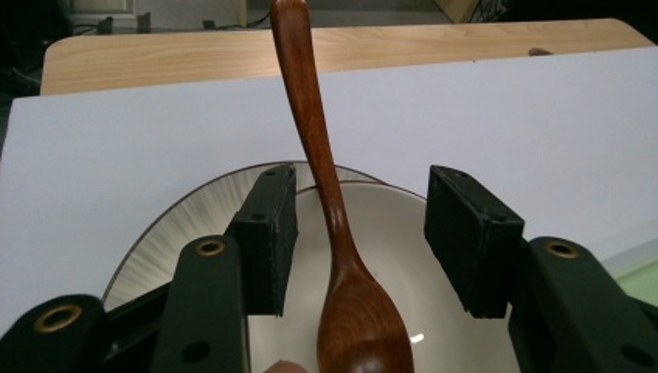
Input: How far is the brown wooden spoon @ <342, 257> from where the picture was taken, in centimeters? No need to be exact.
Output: 13 cm.
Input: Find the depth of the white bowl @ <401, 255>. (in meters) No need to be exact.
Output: 0.16 m.
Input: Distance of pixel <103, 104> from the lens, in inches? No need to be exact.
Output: 9 in.
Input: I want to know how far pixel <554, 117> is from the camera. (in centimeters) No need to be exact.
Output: 33 cm.
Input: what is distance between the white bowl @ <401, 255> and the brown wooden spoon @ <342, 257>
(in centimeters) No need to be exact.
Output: 4 cm.
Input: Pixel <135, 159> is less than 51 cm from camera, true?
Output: Yes.
